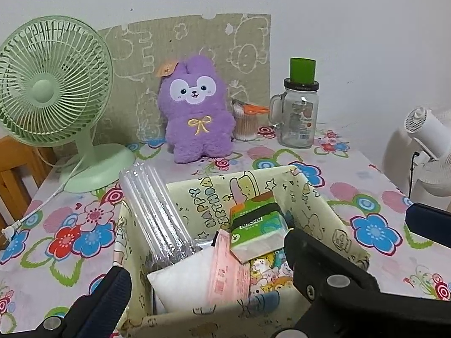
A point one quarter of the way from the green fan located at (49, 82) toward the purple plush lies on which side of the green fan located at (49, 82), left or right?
Right
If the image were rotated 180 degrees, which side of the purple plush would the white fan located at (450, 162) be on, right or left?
Left
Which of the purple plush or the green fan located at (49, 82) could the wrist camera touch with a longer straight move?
The purple plush
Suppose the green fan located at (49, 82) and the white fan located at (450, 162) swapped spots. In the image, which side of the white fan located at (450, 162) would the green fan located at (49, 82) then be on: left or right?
Right
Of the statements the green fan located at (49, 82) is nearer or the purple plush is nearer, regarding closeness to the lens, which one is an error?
The purple plush is nearer
